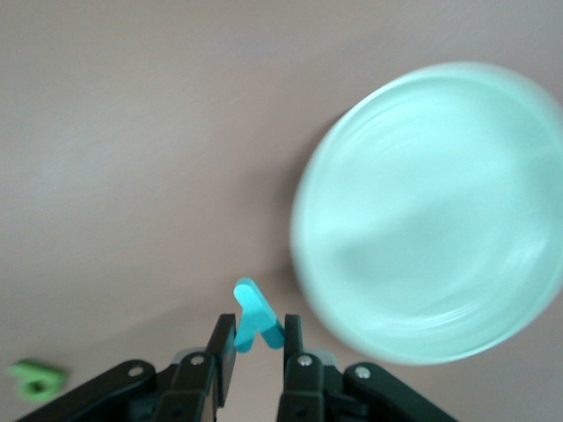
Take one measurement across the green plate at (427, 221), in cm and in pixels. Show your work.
Physical span ≈ 19.9 cm
Edges: (427, 68), (427, 363)
Span in pixels = 363 - 68 = 295 px
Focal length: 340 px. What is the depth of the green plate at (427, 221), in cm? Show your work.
Distance = focal length * physical span / span in pixels = 340 * 19.9 / 295 = 22.9 cm
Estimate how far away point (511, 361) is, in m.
0.273
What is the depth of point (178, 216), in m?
0.231
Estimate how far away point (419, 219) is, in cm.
24.1
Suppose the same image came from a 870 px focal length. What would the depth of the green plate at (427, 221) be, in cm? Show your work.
Distance = focal length * physical span / span in pixels = 870 * 19.9 / 295 = 58.7 cm
